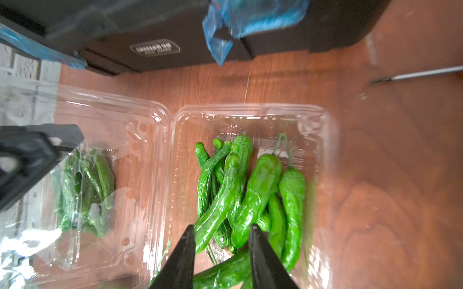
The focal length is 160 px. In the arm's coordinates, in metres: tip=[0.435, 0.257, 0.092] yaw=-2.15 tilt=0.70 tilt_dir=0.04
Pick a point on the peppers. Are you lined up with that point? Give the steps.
Peppers: at (250, 187)
Where the gripper would land if it went straight down: (249, 214)
Error right in the image ≈ 0.000 m
Error up in the image ≈ 0.019 m
Image right, in the arm's axes = (cos(yaw), sin(yaw)) = (cos(-2.15), sin(-2.15)) = (-0.547, -0.837)
Image up, in the arm's axes = (-sin(yaw), cos(yaw)) = (0.837, -0.547)
Move = error right · image right + error up · image up = 0.000 · (-0.547, -0.837) + 0.019 · (0.837, -0.547) = (0.016, -0.010) m
New position = tip + move = (0.435, 0.257) + (0.016, -0.010) = (0.451, 0.247) m
Distance to move = √(0.016² + (-0.010)²) = 0.019 m
Lined up (within 0.02 m)? 0.019 < 0.02, so yes
